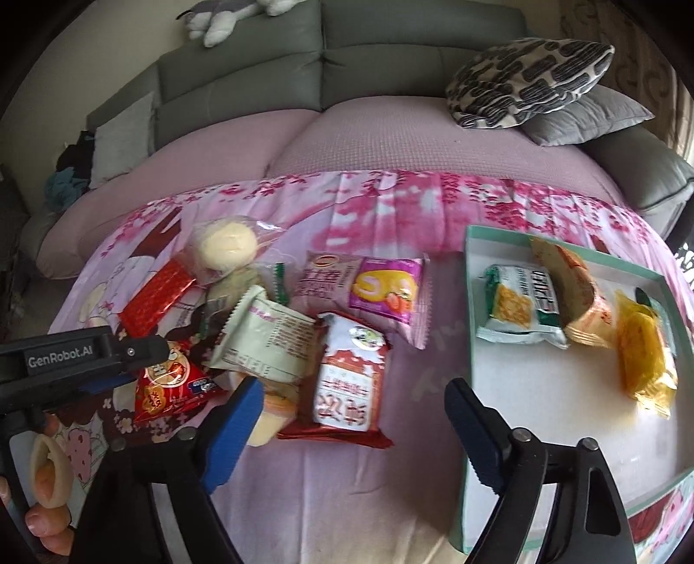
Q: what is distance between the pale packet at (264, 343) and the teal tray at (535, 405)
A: Somewhere around 6.9 inches.
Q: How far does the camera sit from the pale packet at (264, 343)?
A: I'd estimate 5.6 inches.
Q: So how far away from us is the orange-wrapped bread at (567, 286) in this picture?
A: The orange-wrapped bread at (567, 286) sits about 5.9 inches away.
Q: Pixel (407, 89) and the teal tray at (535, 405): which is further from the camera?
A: Pixel (407, 89) is further away.
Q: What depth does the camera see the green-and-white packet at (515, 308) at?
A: Looks like 6.0 inches.
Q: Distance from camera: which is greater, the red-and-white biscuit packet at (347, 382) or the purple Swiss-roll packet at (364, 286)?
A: The purple Swiss-roll packet is further.
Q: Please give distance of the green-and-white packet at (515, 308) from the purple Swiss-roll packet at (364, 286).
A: It comes to 4.0 inches.
